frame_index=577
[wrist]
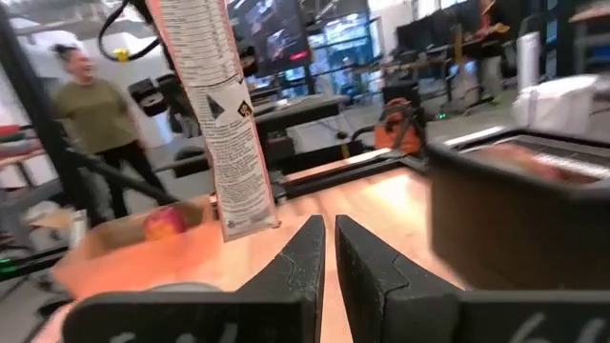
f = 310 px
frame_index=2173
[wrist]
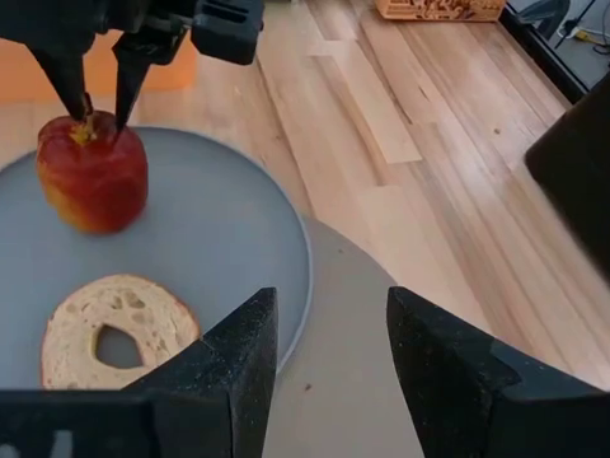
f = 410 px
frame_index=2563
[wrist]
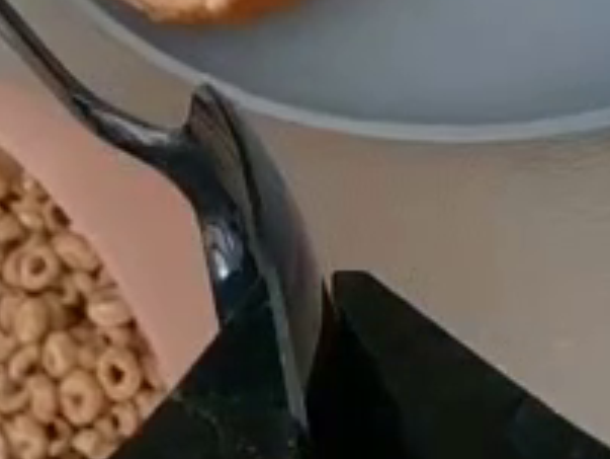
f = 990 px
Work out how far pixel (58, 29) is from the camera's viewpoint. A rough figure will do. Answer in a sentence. Relative to the camera, pixel (58, 29) sits at a depth of 0.23 metres.
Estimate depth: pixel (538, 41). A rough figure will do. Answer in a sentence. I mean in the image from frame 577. The range from the camera to pixel (538, 41) is 3.53 metres.
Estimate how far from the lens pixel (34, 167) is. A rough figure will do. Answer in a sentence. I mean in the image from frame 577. The camera's distance to pixel (34, 167) comes out to 2.91 metres.
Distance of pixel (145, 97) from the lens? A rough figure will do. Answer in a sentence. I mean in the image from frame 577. The camera sees pixel (145, 97) at a depth of 0.42 metres.
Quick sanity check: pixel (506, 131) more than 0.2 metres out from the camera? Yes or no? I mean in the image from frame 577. yes
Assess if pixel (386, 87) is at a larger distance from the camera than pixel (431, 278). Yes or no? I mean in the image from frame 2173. yes
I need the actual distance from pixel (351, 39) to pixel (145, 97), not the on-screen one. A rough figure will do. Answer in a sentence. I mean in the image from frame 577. The straight-line distance between pixel (351, 39) and pixel (145, 97) is 4.80 metres.
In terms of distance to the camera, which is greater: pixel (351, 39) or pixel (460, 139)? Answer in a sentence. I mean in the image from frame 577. Seen from the camera, of pixel (351, 39) and pixel (460, 139) the further one is pixel (351, 39).
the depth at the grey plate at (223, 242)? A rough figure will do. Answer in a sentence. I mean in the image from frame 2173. The grey plate at (223, 242) has a depth from the camera of 0.33 metres.
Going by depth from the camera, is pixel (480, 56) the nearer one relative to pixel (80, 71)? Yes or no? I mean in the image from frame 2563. yes
